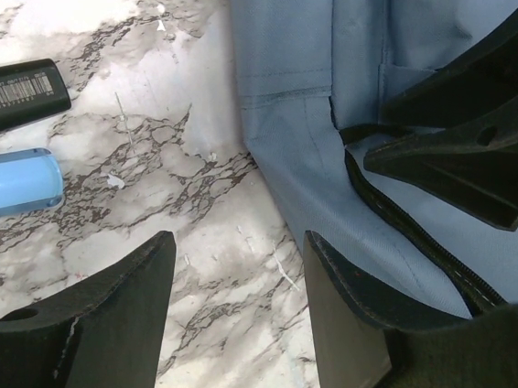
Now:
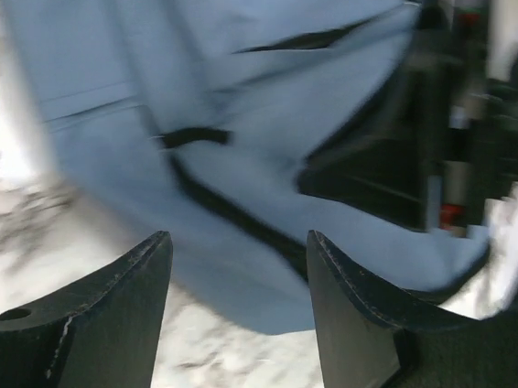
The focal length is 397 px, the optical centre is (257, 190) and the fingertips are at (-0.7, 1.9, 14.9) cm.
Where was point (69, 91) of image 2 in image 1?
[277, 69]
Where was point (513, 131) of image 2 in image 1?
out of view
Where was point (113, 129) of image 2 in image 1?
[299, 115]
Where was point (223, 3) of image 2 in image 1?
[445, 13]
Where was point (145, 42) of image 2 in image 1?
[356, 33]
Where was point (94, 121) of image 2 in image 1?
[287, 103]
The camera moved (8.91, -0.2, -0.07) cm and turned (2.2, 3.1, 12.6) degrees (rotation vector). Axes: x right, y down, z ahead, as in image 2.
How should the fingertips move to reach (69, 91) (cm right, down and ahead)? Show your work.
In image 1: (277, 69)
Lens distortion: small
With the camera's turn undone = (277, 69) rotated by (-2.2, -3.1, -12.6) degrees = (231, 86)
Shift in x = 231 - 69 = 162 px
Pixels from centre = 231 - 257 = -26 px
Depth = (focal length * move right - pixels from centre * move ahead) / shift = (397 * 8.91 - (-26) * (-0.07)) / 162 = (3537.27 - 1.82) / 162 = 3535.45 / 162 = 21.8 cm
Right of the camera = (x - centre x) * depth / focal length = (69 - 257) * 21.8 / 397 = -10.3 cm
Down from the camera = (y - centre y) * depth / focal length = (91 - 190) * 21.8 / 397 = -5.4 cm
Offset = (right, down, depth) - fingertips = (-10.3, -5.4, 21.8) - (-0.7, 1.9, 14.9) = (-9.6, -7.3, 6.9) cm
Between the fingers? no
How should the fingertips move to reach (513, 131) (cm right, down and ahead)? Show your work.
In image 1: out of view, so can't triangulate
Depth ≈ 14.7 cm
Right of the camera = (x - centre x) * depth / focal length = (513 - 257) * 14.7 / 397 = 9.5 cm
Down from the camera = (y - centre y) * depth / focal length = (131 - 190) * 14.7 / 397 = -2.2 cm
Offset = (right, down, depth) - fingertips = (9.5, -2.2, 14.7) - (-0.7, 1.9, 14.9) = (10.2, -4.1, -0.2) cm
Between the fingers? no
